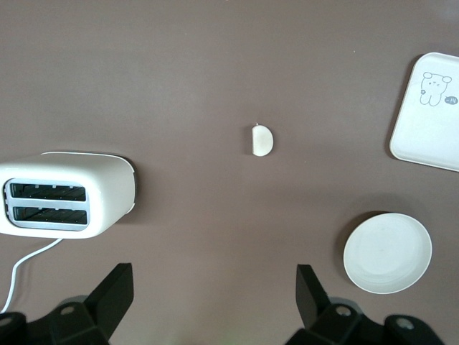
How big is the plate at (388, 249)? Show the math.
Actual size ~ 19.6 cm
Opposite edges: (344, 253), (431, 253)
Size in the image = 431 - 344 = 87 px
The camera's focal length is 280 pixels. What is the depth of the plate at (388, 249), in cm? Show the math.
Depth = focal length * actual size / size in the image = 280 * 19.6 / 87 = 63.1 cm
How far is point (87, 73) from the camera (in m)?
0.578
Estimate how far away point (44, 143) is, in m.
0.608
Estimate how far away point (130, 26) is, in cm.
56.0
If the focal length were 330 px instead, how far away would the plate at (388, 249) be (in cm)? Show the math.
Depth = focal length * actual size / size in the image = 330 * 19.6 / 87 = 74.3 cm
